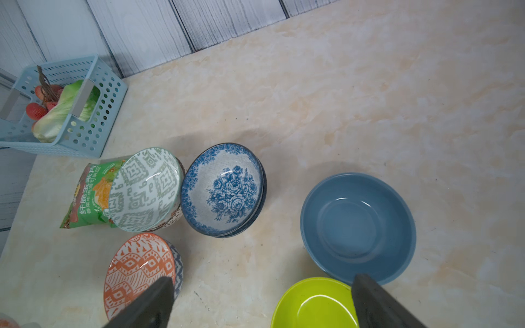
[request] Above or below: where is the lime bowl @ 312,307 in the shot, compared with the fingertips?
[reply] below
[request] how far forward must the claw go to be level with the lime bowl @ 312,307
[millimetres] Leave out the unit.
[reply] 65
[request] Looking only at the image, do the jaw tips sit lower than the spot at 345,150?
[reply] yes
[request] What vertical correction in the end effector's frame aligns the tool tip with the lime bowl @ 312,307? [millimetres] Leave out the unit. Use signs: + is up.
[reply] -143
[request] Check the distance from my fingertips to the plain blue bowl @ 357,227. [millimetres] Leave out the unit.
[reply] 185
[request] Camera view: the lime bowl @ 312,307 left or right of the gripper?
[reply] right
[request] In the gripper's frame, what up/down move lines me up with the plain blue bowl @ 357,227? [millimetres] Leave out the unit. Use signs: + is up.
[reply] -75
